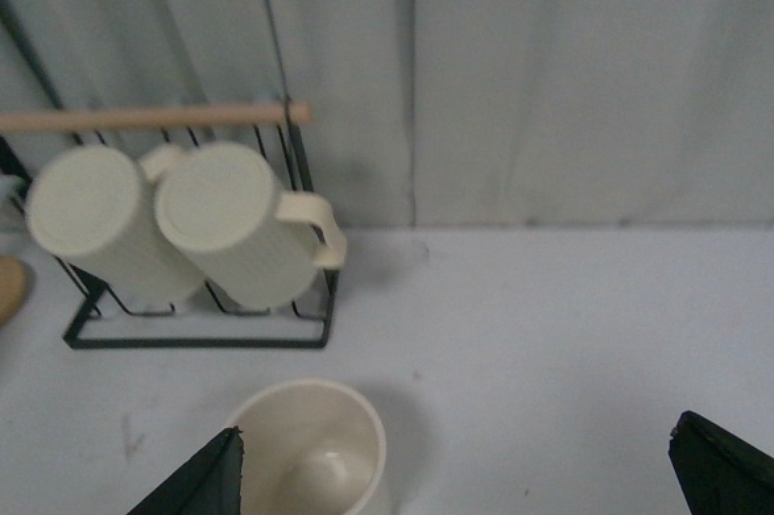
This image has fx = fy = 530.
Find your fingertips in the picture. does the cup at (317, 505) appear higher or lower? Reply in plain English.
In the picture, the cup at (317, 505) appears lower than the fingertips.
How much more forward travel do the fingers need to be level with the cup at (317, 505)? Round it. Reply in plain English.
Looking down the gripper's axis, the fingertips are behind the cup at (317, 505) by 6 inches.
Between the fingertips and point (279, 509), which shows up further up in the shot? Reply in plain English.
In the shot, the fingertips appear further up.
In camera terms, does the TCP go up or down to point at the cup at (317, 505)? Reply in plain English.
In the wrist camera image, pointing straight at the cup at (317, 505) requires the gripper to move down.
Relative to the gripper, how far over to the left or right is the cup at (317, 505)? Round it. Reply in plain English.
Relative to the jaws, the side-to-side position of the cup at (317, 505) is 2 inches to the left.
